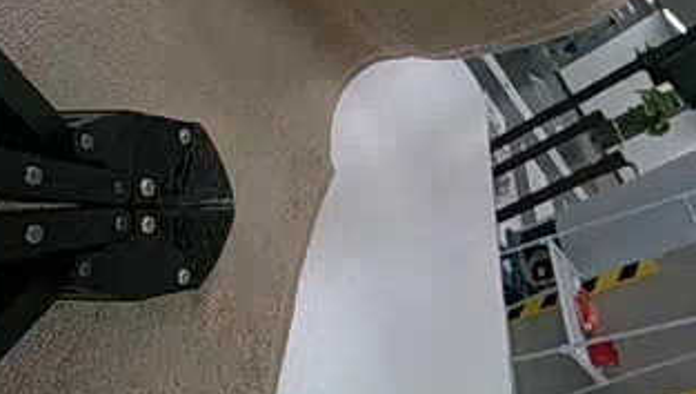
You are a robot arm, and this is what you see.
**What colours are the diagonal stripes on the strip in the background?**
The diagonal stripes are yellow and black.

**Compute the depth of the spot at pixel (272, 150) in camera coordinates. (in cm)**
28.5cm

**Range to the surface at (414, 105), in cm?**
50.0cm

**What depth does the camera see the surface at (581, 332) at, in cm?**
173.2cm

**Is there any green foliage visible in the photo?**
Yes, some green foliage is visible in the background.

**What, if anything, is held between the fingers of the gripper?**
Nothing visible

